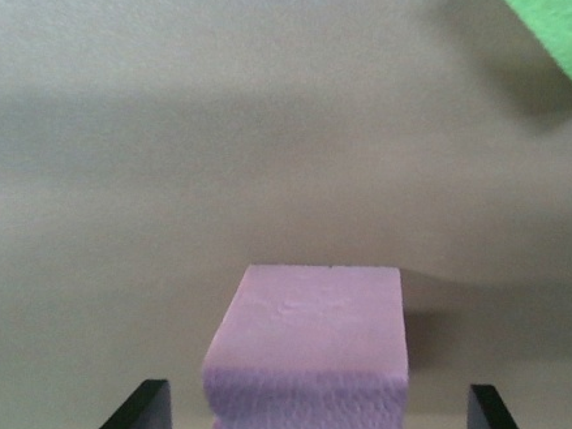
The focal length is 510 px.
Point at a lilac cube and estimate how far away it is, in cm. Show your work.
Position in the image: (309, 416)
Endpoints: (204, 389), (406, 395)
Size in the image = √((406 - 204)² + (395 - 389)²) = 202 px
Real size ≈ 5.6 cm
Distance from the camera = focal length × real size / size in the image = 510 × 5.6 / 202 = 14.1 cm
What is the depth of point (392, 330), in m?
0.157
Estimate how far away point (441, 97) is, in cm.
17.1
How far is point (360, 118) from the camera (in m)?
0.174
